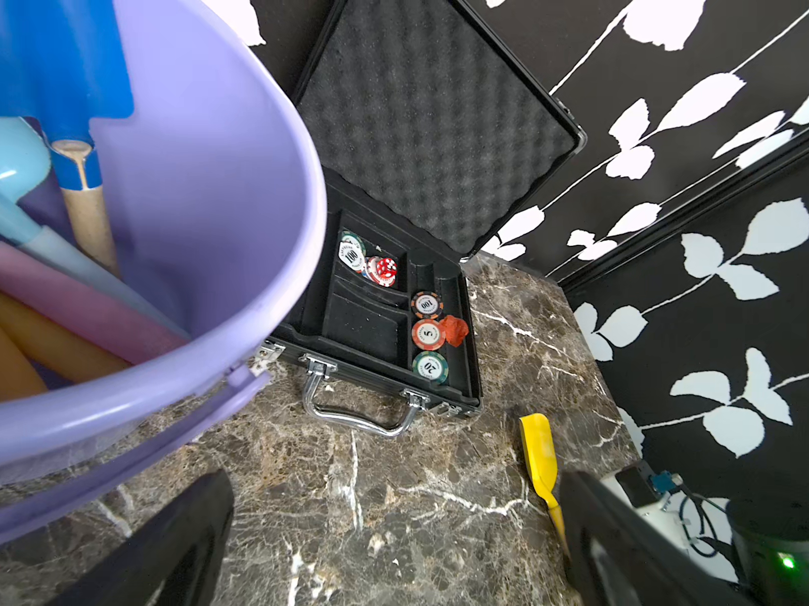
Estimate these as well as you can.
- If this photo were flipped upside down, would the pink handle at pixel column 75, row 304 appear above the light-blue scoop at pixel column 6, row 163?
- Yes.
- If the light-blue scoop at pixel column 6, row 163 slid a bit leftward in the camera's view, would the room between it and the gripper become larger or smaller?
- Larger.
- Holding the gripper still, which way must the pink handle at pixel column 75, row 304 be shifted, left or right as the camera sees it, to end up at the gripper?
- Right.
